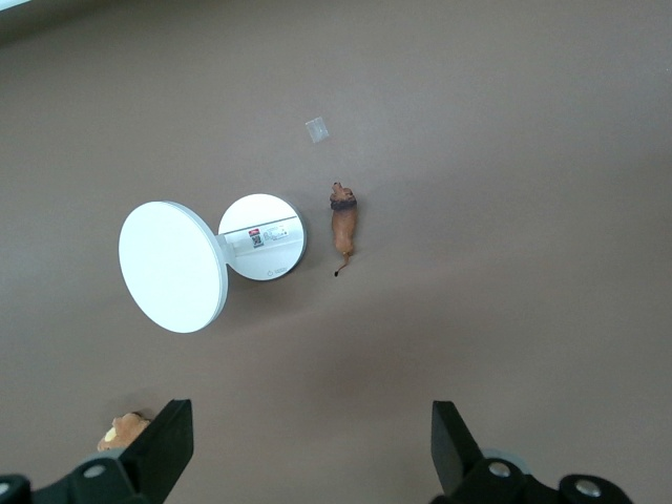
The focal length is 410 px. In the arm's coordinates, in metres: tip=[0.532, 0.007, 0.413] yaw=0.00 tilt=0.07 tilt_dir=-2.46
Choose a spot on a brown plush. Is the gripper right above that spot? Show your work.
Brown plush: pixel (343, 202)
Spot straight below the gripper: (349, 260)
Error right in the image ≈ -0.002 m
Error up in the image ≈ 0.083 m
Image right, in the arm's axes = (cos(yaw), sin(yaw)) = (cos(0.00), sin(0.00)) = (1.000, 0.000)
Image up, in the arm's axes = (-sin(yaw), cos(yaw)) = (0.000, 1.000)
Move = error right · image right + error up · image up = -0.002 · (1.000, 0.000) + 0.083 · (0.000, 1.000) = (-0.002, 0.083) m
Goal = tip + move = (0.532, 0.007) + (-0.002, 0.083) = (0.530, 0.090) m
Distance to move = √((-0.002)² + 0.083²) = 0.083 m
Lined up (within 0.02 m)? 0.083 ≥ 0.02, so no
